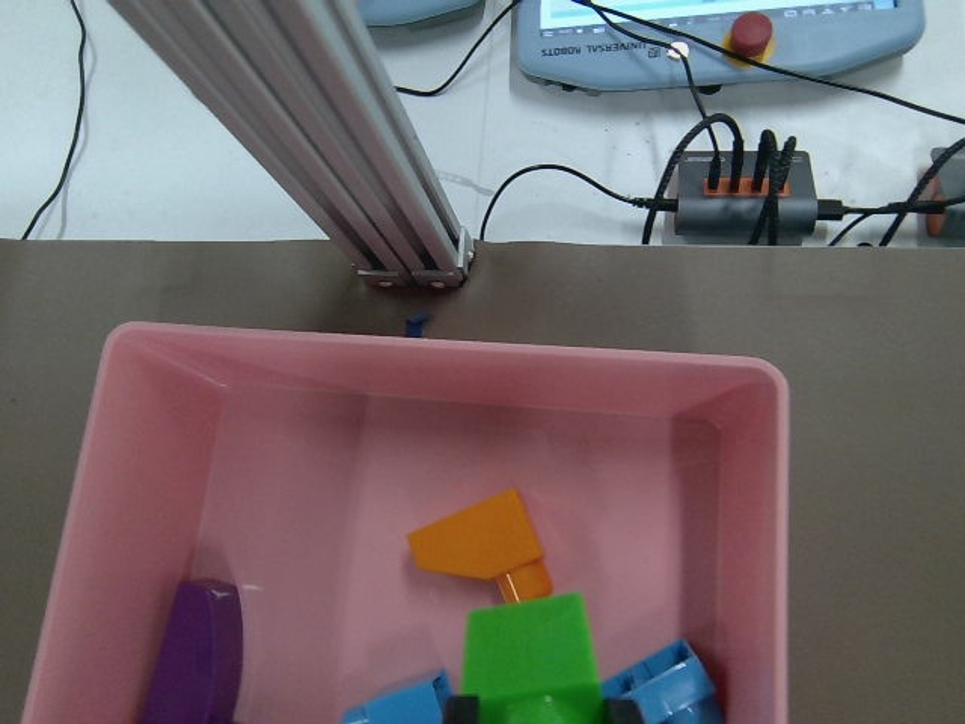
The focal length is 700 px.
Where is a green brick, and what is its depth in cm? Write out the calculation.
Position in the image: (531, 671)
Edges: (465, 659), (594, 659)
Size in pixels = 594 - 465 = 129 px
Actual size ≈ 3.3 cm
Depth = focal length * actual size / size in pixels = 700 * 3.3 / 129 = 17.9 cm
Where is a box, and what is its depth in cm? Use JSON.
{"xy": [273, 463], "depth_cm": 42.5}
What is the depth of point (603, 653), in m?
0.368
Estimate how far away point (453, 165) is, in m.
0.578
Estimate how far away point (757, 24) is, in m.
0.501
